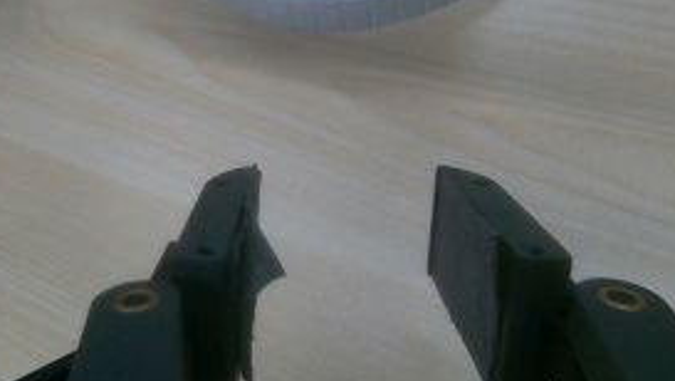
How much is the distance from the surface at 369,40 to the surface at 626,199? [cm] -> 10.2 cm
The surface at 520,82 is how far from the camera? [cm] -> 18.7 cm
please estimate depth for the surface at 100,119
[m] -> 0.206 m
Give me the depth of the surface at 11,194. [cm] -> 19.7 cm
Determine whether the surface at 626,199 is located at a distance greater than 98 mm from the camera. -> yes
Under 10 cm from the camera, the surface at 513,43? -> no
